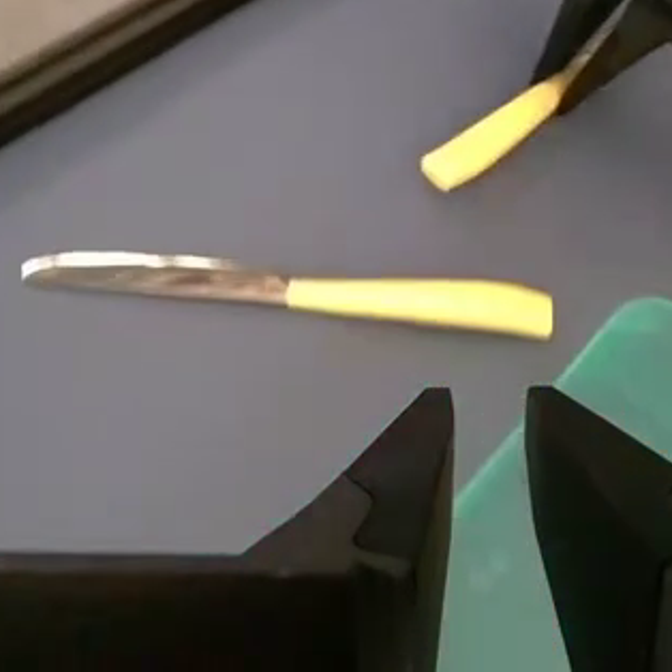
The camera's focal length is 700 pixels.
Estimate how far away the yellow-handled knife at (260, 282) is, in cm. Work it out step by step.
True size ≈ 21.2 cm
Endpoints: (36, 259), (551, 313)
Apparent size = √((551 − 36)² + (313 − 259)²) = 518 px
Depth = focal length × true size ÷ apparent size = 700 × 21.2 ÷ 518 = 28.6 cm
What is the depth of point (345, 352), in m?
0.28
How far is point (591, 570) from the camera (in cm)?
7.6
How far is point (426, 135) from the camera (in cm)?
32.4
